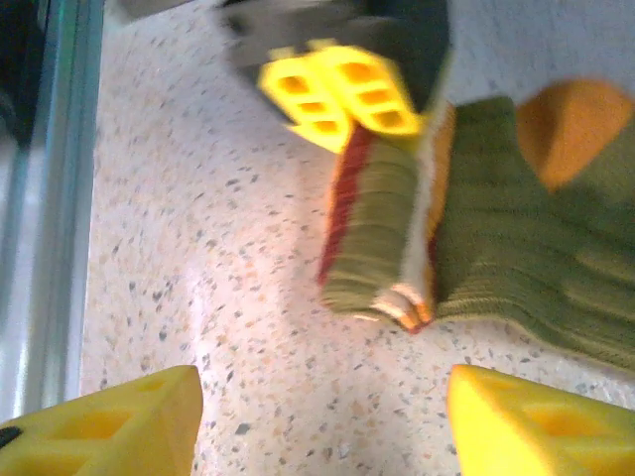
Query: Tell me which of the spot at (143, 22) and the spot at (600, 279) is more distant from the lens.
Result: spot at (143, 22)
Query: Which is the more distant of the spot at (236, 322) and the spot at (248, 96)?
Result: spot at (248, 96)
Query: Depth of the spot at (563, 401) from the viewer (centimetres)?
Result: 7.1
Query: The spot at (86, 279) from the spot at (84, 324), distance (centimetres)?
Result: 2.0
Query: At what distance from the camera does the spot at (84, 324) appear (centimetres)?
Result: 15.8
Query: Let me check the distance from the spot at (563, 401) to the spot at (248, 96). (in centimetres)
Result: 17.7
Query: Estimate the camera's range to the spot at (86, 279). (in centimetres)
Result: 16.6
